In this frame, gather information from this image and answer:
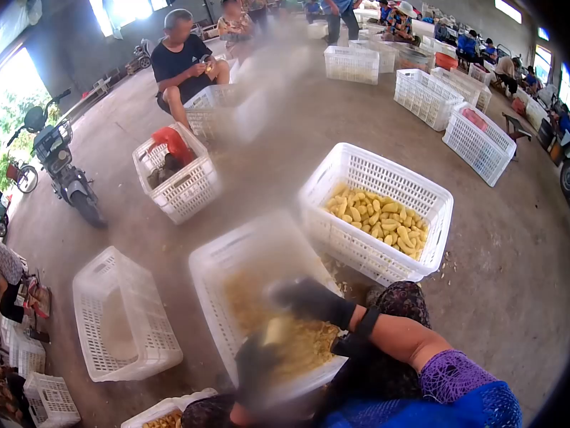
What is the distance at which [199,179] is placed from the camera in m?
0.976

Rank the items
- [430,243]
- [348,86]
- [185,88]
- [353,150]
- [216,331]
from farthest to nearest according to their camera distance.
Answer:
[348,86], [185,88], [353,150], [430,243], [216,331]

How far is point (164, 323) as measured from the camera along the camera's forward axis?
0.744 m

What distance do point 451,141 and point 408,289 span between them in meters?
1.251

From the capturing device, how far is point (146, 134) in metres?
1.727

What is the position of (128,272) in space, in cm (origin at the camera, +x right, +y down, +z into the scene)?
(-62.1, 23.6, 69.4)

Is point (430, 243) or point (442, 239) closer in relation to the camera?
point (442, 239)

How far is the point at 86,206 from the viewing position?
99.3cm

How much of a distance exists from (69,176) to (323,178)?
1566 millimetres

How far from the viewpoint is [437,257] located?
0.555 meters

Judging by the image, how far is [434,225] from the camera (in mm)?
738

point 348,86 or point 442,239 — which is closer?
point 442,239

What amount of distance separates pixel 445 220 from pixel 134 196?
167.6 centimetres

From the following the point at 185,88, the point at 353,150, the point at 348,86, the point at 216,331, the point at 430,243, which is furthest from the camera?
the point at 348,86

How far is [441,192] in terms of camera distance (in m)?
0.659

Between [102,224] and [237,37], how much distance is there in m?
2.213

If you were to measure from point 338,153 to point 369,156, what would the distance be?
0.413ft

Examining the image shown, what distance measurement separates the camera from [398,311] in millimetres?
346

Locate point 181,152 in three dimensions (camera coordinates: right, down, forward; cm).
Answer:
(-61.0, -37.4, 117.2)

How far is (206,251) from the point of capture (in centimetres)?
67.3

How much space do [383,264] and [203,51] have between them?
1.639 m

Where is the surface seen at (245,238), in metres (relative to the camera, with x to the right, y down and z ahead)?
(-0.133, 0.083, 0.729)
